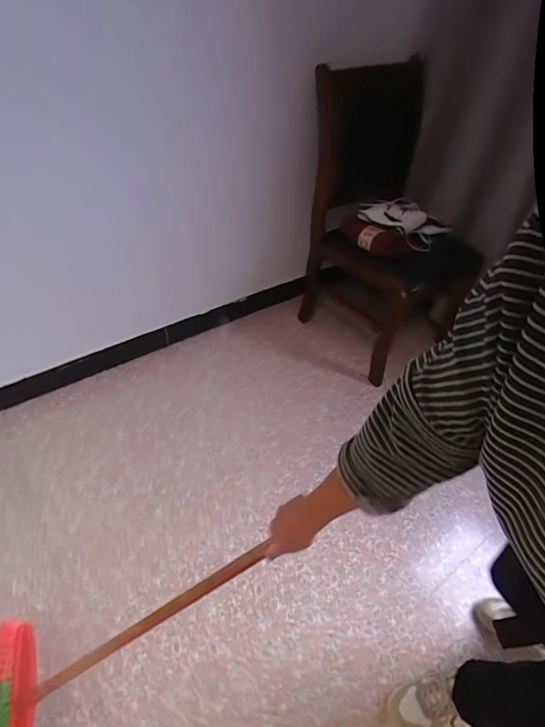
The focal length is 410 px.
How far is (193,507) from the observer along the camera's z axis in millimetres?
1177

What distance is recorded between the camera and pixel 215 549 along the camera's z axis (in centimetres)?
111.9

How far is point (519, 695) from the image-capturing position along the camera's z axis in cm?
75.0

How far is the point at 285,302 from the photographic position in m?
1.895

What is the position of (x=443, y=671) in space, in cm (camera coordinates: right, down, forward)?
(38.9, 70.0, 93.3)

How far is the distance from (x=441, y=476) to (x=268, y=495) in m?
0.899

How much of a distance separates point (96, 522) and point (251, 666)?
54.0 centimetres

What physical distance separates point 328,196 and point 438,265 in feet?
1.674

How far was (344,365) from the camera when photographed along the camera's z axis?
1599 mm

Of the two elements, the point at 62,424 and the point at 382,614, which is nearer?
the point at 382,614

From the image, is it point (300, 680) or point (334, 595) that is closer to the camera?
point (300, 680)

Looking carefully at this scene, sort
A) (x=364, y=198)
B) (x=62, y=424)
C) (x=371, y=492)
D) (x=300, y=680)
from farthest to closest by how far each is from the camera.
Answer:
(x=364, y=198), (x=62, y=424), (x=300, y=680), (x=371, y=492)

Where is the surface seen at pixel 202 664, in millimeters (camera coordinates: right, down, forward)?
(-156, 670, 911)

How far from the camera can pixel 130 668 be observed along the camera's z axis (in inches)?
35.66

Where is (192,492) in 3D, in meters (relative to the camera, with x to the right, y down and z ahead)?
(-0.237, 0.380, 1.206)

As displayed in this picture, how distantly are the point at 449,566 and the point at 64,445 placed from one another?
118.8 centimetres

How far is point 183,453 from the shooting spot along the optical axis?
129.3 centimetres

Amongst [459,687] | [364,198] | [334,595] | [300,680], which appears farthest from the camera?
[364,198]

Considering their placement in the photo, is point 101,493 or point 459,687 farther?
point 101,493

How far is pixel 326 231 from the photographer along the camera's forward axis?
1.523 m

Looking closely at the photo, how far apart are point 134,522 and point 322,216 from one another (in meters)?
1.168

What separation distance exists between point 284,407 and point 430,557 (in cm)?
62.9

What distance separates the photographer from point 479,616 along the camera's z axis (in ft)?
3.365
